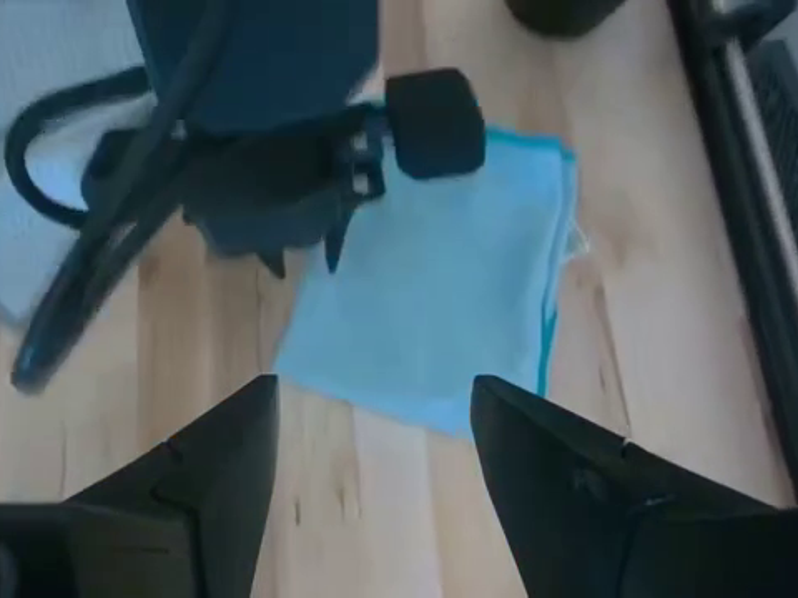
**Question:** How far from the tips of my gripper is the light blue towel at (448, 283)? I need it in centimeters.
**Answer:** ~25.4 centimeters

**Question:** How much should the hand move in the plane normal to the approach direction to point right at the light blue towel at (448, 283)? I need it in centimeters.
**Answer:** right: 7.0 centimeters, down: 5.5 centimeters

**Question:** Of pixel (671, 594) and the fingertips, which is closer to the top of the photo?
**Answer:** the fingertips

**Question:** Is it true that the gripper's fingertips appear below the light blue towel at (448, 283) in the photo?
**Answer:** yes

